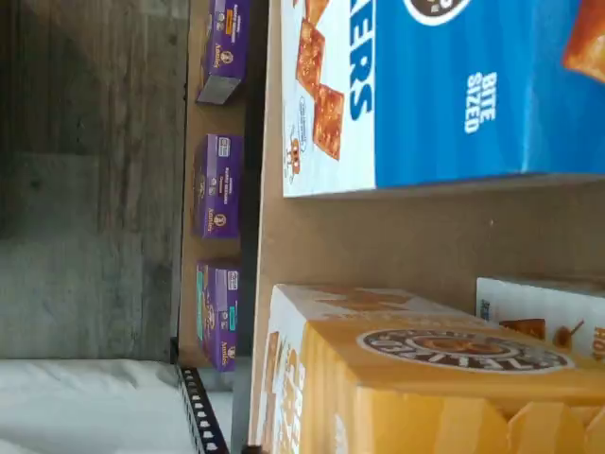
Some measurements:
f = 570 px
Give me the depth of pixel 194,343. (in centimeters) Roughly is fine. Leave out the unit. 96
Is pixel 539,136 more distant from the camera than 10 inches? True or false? false
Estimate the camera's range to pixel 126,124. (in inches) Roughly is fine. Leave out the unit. 39
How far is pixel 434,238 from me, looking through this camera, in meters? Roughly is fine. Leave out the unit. 0.34
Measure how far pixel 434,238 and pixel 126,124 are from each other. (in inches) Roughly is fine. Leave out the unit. 31
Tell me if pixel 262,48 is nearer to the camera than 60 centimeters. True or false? true
